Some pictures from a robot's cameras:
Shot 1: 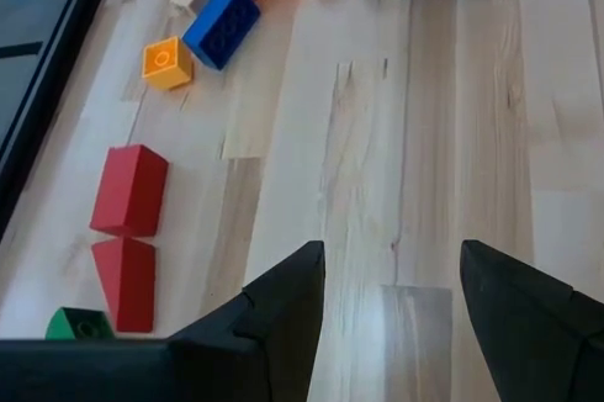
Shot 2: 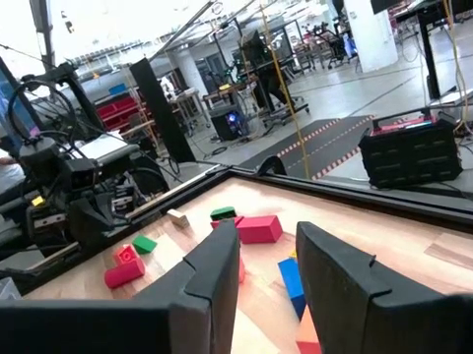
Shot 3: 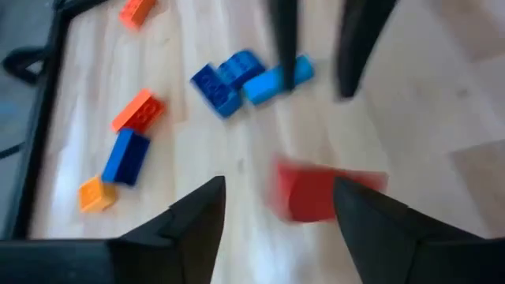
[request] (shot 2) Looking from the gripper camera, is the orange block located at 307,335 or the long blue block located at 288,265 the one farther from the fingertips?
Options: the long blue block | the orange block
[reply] the long blue block
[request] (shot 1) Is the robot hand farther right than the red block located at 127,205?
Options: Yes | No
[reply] Yes
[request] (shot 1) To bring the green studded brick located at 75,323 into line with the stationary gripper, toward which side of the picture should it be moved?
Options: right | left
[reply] right
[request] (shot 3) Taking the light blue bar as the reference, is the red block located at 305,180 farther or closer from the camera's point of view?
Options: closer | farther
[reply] closer
